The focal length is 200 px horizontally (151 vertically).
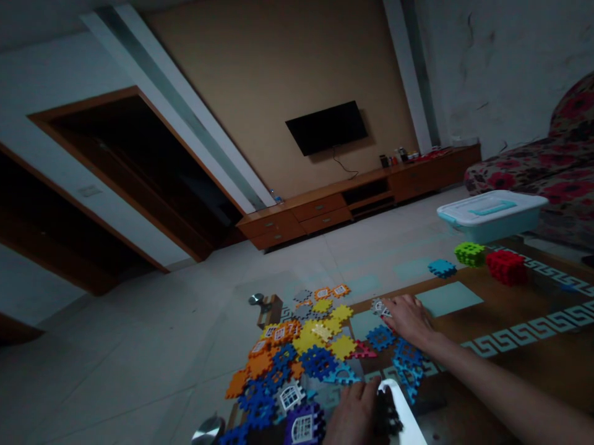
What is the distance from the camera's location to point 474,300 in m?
0.374

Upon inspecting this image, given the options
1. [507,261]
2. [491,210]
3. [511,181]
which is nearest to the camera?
[507,261]

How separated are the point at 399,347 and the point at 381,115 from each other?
2.405 metres

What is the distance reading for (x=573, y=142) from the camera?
0.799 metres

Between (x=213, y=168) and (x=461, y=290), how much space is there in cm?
218.0

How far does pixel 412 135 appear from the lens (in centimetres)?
198.0

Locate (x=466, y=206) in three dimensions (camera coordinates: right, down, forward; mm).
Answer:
(560, -69, 549)

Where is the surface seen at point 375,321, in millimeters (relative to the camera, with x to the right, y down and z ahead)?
(187, 312, 442)

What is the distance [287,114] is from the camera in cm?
181.5

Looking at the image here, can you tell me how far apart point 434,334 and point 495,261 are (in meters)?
0.249

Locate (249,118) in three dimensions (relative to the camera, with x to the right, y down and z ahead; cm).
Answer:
(-42.0, -127.6, 190.8)

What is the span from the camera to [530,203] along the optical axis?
1.434 ft

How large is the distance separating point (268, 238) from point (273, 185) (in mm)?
768

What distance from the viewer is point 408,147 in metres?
2.070

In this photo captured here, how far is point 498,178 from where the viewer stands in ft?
2.669

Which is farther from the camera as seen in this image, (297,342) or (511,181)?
(511,181)

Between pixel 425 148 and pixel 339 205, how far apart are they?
1.396 m

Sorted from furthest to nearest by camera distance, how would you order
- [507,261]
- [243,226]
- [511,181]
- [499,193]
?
1. [243,226]
2. [511,181]
3. [499,193]
4. [507,261]

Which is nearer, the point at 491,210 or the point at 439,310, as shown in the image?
the point at 439,310

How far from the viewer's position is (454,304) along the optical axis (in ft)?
1.275

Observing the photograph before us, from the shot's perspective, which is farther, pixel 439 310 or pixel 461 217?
pixel 461 217

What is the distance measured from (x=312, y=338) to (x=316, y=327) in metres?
0.031

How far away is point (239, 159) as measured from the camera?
78.29 inches
